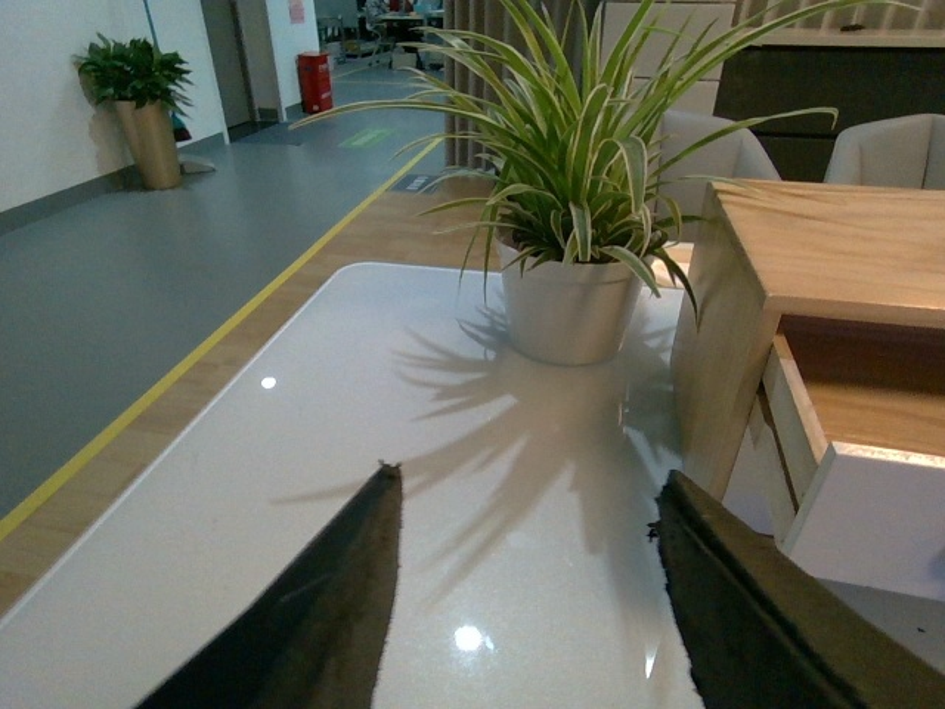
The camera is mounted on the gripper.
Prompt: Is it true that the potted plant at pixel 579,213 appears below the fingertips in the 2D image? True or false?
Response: False

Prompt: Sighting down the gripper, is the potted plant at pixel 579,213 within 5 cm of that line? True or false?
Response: False

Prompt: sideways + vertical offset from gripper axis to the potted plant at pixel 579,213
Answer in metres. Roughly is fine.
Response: 0.08 right / 0.07 down

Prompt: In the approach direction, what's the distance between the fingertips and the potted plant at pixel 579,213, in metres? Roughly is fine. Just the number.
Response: 0.40

